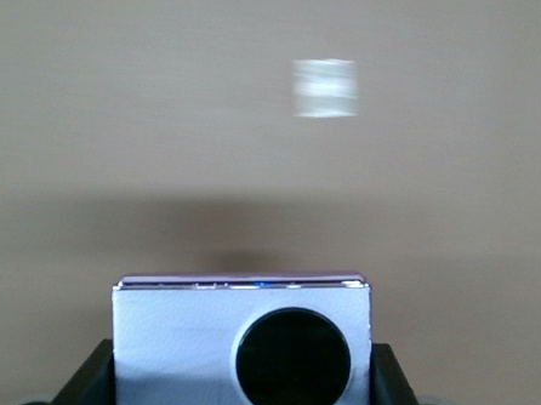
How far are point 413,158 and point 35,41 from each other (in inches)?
8.06

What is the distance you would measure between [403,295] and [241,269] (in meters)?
0.091

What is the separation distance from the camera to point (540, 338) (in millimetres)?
271

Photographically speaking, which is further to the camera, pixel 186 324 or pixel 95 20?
pixel 95 20

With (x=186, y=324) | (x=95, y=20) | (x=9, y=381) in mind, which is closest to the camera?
(x=186, y=324)

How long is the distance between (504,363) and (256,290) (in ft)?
0.685

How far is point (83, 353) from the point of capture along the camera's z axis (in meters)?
0.254

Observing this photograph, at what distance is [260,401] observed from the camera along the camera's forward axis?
131 mm

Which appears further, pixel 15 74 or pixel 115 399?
pixel 15 74

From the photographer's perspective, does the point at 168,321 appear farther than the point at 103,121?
No

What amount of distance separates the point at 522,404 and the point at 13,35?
0.344 metres

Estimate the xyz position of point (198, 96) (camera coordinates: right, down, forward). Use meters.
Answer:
(-0.037, -0.055, 0.242)

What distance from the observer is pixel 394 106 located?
249 millimetres

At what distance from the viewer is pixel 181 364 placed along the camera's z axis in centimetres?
13.2

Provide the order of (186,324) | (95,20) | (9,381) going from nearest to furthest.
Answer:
(186,324)
(95,20)
(9,381)

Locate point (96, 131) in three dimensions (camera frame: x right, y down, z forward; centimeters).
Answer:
(-9.0, -3.7, 24.1)

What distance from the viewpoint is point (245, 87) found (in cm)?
24.3

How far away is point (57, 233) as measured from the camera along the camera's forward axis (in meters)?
0.246

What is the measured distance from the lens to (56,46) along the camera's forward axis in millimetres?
234

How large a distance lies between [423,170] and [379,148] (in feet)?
0.092

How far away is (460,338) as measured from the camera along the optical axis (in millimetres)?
268

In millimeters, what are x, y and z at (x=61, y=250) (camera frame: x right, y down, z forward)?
(-109, 25, 247)

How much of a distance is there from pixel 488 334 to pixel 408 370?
5.0 centimetres
